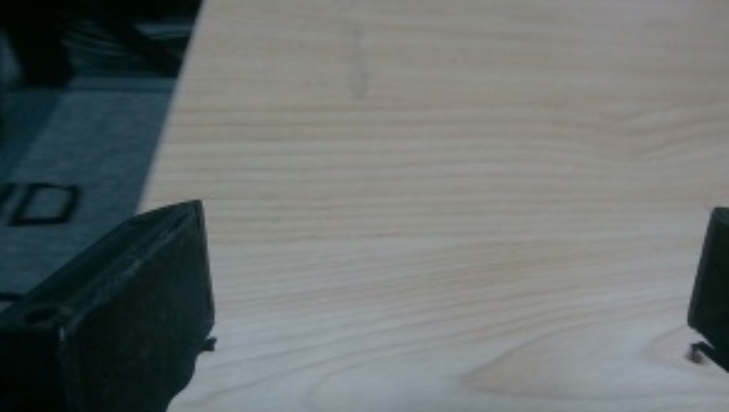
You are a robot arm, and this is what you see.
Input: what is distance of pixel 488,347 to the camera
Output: 5.9 inches.
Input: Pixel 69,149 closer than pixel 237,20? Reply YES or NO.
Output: NO.
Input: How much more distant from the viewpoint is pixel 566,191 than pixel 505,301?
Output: 1.5 inches.
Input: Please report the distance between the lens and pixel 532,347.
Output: 6.0 inches.
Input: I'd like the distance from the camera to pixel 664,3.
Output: 13.7 inches.
